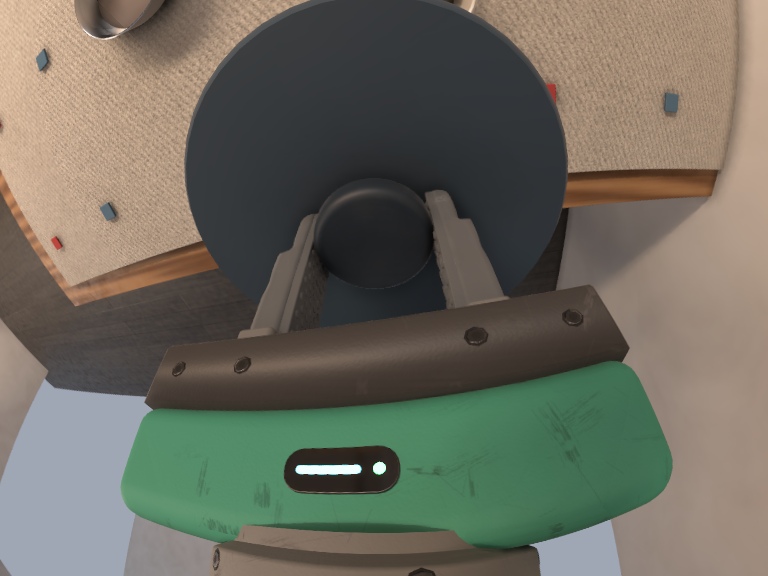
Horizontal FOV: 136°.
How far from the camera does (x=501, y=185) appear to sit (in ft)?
0.449

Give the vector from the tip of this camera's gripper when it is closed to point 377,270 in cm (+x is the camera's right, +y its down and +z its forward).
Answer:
(0.1, 2.5, -1.8)

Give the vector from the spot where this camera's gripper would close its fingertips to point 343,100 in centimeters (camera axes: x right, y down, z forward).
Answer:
(-1.3, -4.2, -3.7)

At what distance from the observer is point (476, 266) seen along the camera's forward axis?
94 millimetres

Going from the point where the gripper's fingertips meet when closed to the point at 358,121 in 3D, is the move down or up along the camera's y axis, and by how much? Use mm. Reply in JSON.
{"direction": "up", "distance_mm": 35}

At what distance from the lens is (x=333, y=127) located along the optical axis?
12.0 cm

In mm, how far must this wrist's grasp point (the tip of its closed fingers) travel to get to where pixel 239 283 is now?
89

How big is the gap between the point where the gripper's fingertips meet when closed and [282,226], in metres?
0.046

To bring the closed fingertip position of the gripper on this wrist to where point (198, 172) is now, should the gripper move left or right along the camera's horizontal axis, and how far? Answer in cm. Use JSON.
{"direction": "left", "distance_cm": 8.4}

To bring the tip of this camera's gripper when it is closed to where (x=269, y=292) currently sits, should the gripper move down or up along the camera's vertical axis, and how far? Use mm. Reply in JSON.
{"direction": "down", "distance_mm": 33}

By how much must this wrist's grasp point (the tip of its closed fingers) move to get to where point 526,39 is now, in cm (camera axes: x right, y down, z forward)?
(20.6, -32.2, 18.5)

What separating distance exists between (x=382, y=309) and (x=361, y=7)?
0.154 m

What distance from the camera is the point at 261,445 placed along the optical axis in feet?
0.164

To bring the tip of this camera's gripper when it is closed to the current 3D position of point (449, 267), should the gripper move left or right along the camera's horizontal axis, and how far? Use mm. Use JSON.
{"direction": "right", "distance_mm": 23}

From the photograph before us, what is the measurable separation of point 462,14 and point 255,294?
6.89 inches

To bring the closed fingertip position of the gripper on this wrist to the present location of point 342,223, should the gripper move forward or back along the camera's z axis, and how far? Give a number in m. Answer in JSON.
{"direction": "back", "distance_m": 0.033}

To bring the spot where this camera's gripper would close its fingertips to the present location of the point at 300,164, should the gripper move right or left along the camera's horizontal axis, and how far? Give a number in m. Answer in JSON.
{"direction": "left", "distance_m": 0.033}

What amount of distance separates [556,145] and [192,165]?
0.168 metres

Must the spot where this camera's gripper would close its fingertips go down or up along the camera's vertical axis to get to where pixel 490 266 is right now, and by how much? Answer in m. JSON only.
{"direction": "down", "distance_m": 0.025}

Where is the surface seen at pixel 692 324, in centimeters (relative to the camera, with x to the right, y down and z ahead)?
(86.5, 10.2, 61.1)
